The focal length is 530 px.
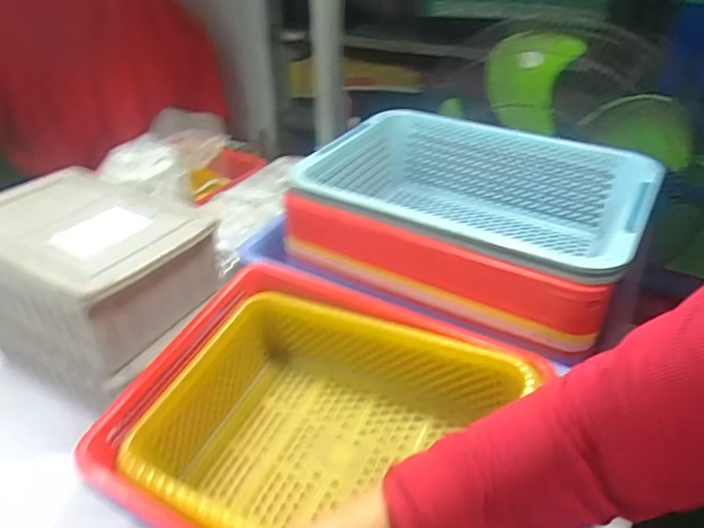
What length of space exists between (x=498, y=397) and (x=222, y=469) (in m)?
0.308

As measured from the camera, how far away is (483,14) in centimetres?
231.3

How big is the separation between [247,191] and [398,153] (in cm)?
26.5

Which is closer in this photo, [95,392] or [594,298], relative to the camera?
[594,298]

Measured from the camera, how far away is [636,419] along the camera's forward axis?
28.4 centimetres

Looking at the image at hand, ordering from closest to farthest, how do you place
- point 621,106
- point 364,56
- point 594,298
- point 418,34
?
point 594,298
point 621,106
point 418,34
point 364,56

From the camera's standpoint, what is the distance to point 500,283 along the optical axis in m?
0.548

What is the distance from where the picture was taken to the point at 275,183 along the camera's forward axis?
932 mm

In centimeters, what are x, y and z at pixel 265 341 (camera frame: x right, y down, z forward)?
(-11.1, 9.9, 67.4)

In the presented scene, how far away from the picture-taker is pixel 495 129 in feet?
2.642

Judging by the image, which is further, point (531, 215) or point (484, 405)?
point (531, 215)

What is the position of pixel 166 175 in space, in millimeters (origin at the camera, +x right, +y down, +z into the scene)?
(-304, -145, 860)

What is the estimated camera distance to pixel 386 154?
833 mm

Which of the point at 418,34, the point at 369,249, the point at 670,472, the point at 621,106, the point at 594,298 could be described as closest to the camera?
the point at 670,472

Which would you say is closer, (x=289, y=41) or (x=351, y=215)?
(x=351, y=215)

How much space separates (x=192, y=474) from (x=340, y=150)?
454 millimetres

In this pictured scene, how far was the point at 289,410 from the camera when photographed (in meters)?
0.627

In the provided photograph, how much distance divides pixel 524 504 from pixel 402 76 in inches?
104.80

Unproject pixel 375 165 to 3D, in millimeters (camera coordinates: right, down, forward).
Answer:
(36, -152, 822)

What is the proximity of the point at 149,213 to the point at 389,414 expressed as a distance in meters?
0.395

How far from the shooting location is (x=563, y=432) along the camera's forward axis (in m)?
0.309

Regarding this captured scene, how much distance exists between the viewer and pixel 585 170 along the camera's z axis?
2.425 feet

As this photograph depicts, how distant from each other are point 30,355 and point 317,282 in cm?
38.7
